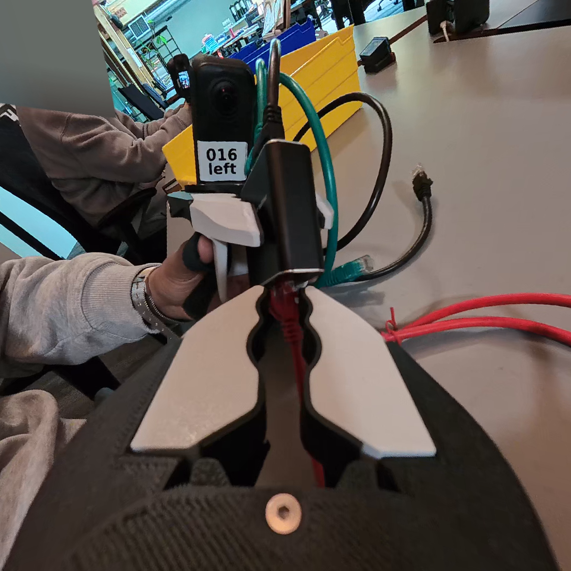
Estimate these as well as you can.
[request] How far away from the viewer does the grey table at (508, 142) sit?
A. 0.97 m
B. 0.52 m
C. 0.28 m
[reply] C
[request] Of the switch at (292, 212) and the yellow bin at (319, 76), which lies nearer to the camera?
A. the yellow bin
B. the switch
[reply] B
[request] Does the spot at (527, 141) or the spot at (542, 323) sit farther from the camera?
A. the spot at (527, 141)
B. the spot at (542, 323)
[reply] A
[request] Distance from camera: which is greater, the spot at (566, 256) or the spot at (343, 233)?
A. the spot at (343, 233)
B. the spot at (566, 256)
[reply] A
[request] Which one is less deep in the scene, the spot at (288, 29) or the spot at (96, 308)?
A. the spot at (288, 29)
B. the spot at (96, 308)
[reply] B
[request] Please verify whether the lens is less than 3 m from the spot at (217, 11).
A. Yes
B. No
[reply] B
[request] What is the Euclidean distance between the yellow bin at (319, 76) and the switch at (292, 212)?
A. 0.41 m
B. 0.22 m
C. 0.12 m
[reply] A
